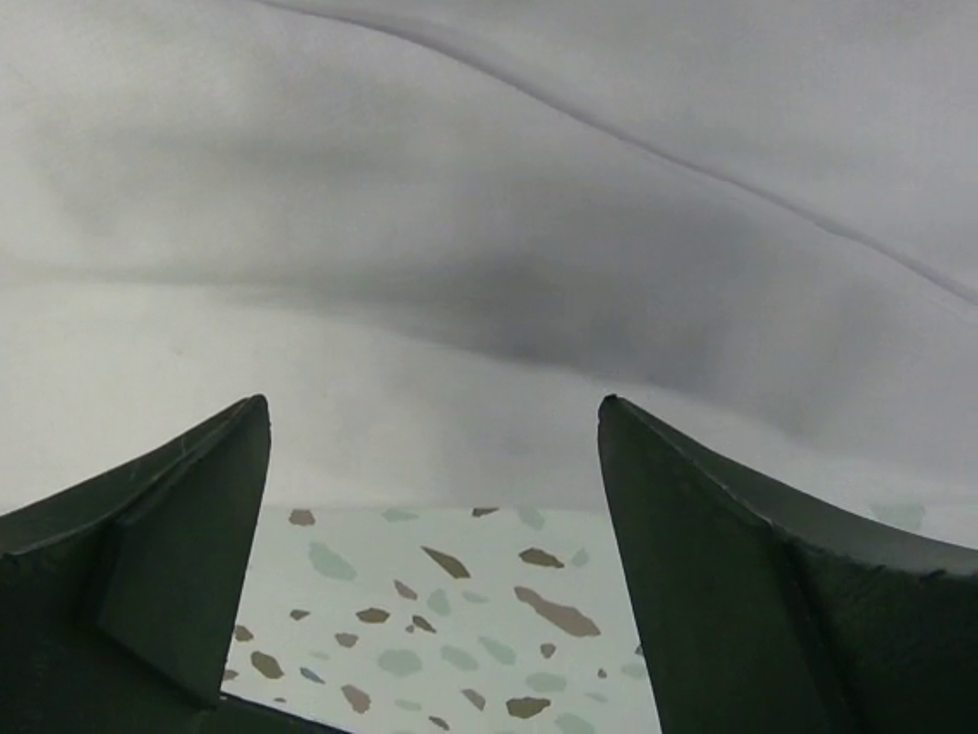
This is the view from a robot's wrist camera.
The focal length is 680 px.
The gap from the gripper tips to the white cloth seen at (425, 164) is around 2 in.
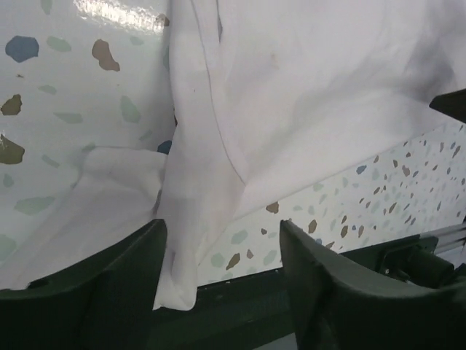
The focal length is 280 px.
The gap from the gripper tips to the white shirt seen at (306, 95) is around 7 in.
